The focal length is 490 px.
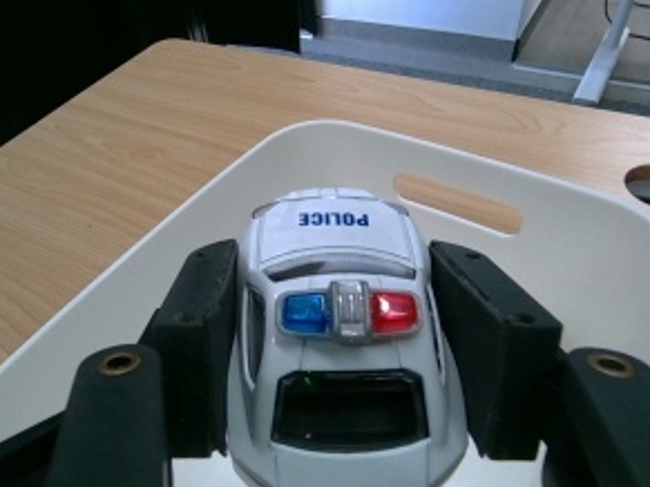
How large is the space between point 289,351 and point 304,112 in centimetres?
40.3

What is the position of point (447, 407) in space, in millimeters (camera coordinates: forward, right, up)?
(81, 20, -27)

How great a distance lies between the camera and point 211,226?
0.251 metres

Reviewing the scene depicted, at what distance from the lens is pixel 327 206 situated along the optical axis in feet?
0.311

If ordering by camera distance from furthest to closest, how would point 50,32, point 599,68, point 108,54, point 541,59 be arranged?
point 541,59 > point 599,68 > point 108,54 > point 50,32

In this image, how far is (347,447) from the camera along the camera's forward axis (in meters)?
0.073

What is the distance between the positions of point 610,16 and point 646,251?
2014 mm

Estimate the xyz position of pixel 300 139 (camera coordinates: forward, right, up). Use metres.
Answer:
(0.277, -0.014, 0.059)

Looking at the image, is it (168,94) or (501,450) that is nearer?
(501,450)

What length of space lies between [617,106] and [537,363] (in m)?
1.788

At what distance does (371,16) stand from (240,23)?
0.604m

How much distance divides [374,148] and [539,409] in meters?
0.210

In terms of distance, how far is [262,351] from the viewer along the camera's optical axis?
8.2 cm

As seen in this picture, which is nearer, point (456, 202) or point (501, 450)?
point (501, 450)

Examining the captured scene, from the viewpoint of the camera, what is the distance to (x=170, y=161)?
16.55 inches

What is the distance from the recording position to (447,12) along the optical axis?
1705 mm

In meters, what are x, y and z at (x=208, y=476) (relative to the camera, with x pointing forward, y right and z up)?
(0.233, -0.057, -0.115)

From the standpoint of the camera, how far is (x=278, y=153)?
274 mm

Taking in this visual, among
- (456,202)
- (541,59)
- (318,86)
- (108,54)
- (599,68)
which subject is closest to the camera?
(456,202)

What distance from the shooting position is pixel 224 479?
0.233 meters

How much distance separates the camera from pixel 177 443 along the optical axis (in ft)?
0.246

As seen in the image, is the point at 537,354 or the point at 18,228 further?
the point at 18,228

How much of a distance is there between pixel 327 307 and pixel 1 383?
0.163 metres
